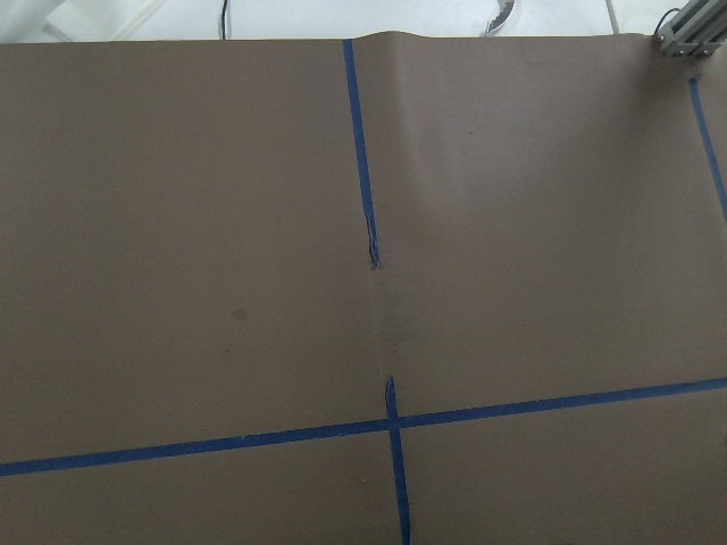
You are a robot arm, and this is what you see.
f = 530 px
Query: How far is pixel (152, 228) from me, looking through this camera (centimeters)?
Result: 49.3
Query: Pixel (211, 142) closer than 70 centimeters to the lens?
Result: Yes
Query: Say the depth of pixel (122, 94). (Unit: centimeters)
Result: 52.0
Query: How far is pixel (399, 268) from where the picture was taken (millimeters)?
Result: 515
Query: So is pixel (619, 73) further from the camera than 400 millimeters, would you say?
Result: Yes
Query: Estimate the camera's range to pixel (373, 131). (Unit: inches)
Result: 21.5
